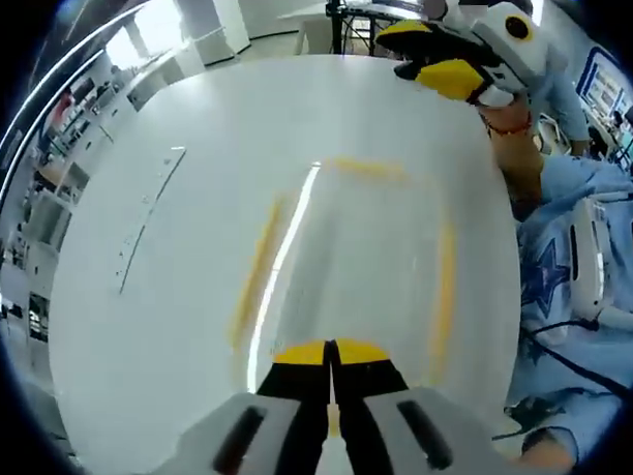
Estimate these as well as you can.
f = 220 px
Question: Depth estimate for the white table near (147,249), please. If it isn't there, say "null".
Answer: Approx. 10.6 in

